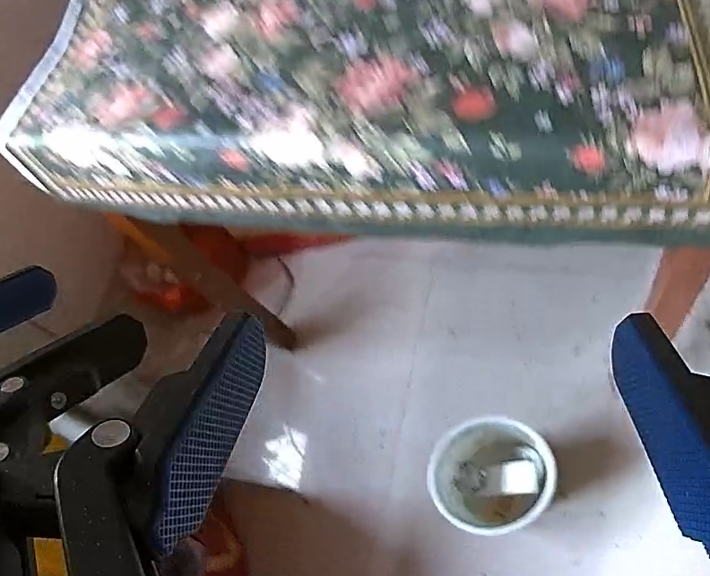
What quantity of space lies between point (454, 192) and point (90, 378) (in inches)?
11.37

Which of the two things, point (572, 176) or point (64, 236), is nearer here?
point (572, 176)

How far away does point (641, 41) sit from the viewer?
318 mm

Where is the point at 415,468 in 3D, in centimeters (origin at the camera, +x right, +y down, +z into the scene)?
(10.0, 33.0, 96.1)

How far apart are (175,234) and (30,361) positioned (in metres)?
0.687

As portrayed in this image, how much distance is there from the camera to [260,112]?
15.74 inches

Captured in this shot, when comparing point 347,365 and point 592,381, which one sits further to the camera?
point 347,365

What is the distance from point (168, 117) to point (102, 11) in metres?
0.296

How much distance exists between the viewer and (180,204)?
1.695 ft

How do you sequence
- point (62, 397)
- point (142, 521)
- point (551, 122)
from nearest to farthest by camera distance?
1. point (142, 521)
2. point (62, 397)
3. point (551, 122)

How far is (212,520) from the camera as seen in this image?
0.940 metres

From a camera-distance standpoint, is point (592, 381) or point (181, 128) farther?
point (592, 381)

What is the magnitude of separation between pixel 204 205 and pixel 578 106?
0.342 m

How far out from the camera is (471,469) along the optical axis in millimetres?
874

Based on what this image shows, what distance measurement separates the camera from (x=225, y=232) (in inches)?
45.87

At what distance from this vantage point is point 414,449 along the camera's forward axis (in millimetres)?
976

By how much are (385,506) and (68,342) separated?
35.62 inches

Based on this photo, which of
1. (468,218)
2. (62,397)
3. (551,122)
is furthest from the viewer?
(468,218)

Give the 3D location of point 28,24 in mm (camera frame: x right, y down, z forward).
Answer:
(-701, -493, 904)

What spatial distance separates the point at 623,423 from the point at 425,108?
0.759m

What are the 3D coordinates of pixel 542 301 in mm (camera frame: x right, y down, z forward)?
(354, 32, 1011)

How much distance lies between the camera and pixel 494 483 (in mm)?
852

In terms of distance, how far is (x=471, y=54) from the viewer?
36.0 centimetres
